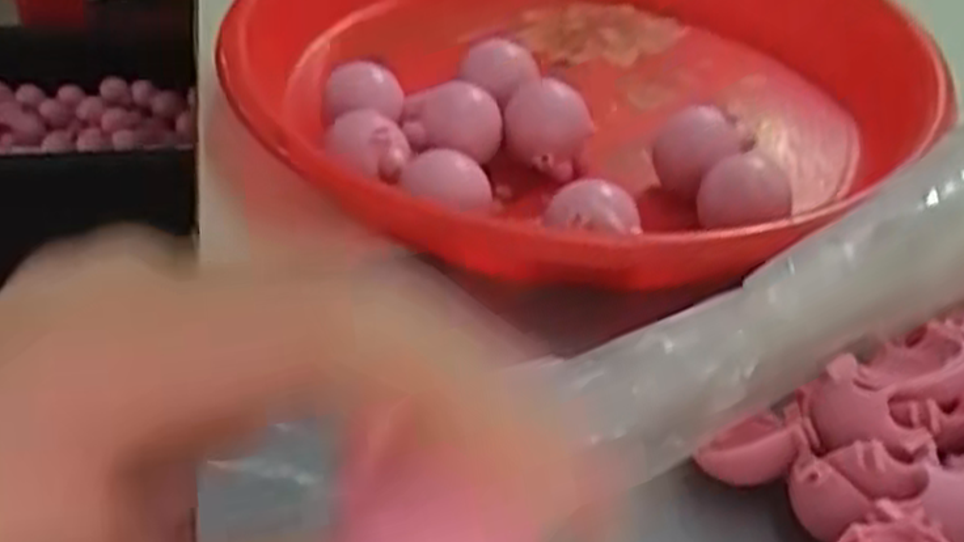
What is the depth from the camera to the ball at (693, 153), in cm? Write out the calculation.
Edges: (729, 115), (661, 186)
True size across the view ≈ 3.3 cm
Size in pixels = √((729 − 661)² + (186 − 115)²) = 98 px
Focal length ≈ 1000 px
Distance from the camera = focal length × true size ÷ size in pixels = 1000 × 3.3 ÷ 98 = 33.7 cm
